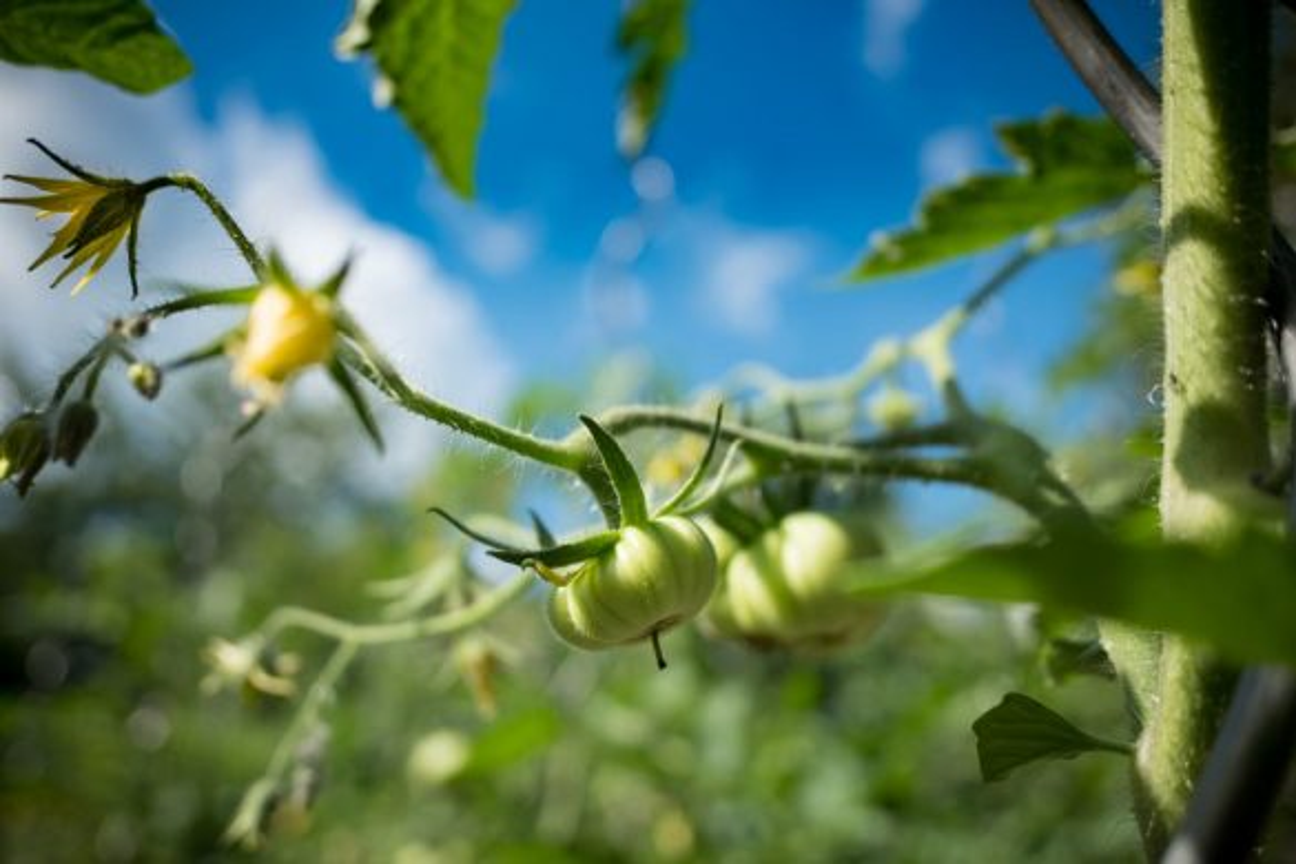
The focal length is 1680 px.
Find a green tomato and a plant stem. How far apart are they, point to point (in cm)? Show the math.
Green tomato: at (796, 585), depth ≈ 28.5 cm
Plant stem: at (878, 459), depth ≈ 26.5 cm
Offset across the image ≈ 2.4 cm
Depth offset = 28.5 - 26.5 = 2.0 cm
Distance = √(offset across the image² + depth offset²) = √(2.4² + 2.0²) = 3.1 cm
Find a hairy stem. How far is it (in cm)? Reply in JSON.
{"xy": [395, 625], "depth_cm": 33.7}
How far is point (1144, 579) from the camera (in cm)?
15.1
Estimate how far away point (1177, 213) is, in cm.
20.5
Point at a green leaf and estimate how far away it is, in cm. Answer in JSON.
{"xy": [1013, 198], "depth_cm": 32.6}
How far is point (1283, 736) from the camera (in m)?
0.159
